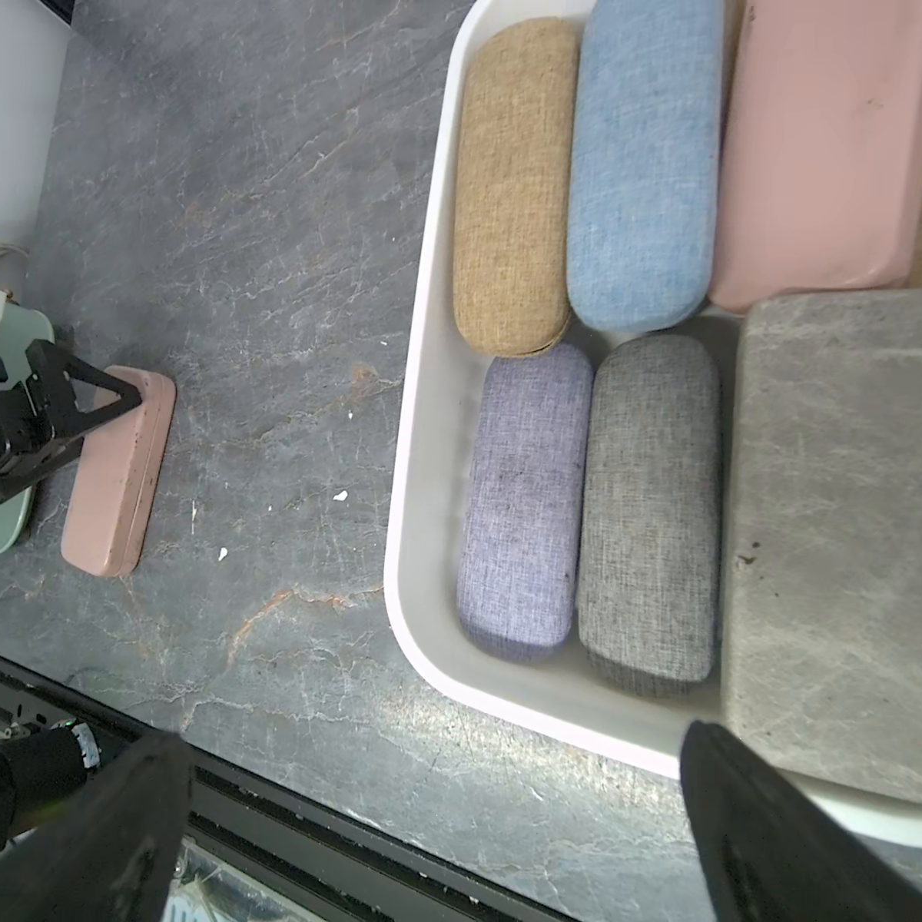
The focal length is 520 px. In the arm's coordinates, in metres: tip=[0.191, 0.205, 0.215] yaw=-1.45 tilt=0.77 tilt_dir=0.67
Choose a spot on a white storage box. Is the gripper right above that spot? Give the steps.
White storage box: at (413, 447)
Going straight down, the gripper lands at: (600, 637)
Error right in the picture: about -0.082 m
Error up in the picture: about 0.086 m
Picture right, in the arm's axes = (cos(yaw), sin(yaw)) = (cos(-1.45), sin(-1.45)) = (0.121, -0.993)
Picture up, in the arm's axes = (-sin(yaw), cos(yaw)) = (0.993, 0.121)
Move = error right * picture right + error up * picture up = -0.082 * (0.121, -0.993) + 0.086 * (0.993, 0.121) = (0.075, 0.092) m
Goal = tip + move = (0.191, 0.205) + (0.075, 0.092) = (0.266, 0.297) m
Length of the move = sqrt(0.075^2 + 0.092^2) = 0.119 m
Lined up (within 0.02 m)? 0.119 >= 0.02, so no
